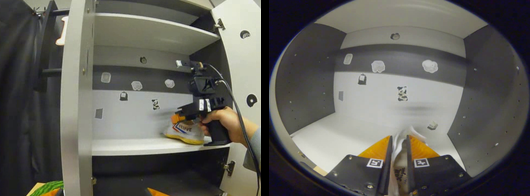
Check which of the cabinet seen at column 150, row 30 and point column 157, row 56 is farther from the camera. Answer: point column 157, row 56
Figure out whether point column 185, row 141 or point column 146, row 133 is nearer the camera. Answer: point column 185, row 141
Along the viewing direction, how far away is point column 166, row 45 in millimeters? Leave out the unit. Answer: 653
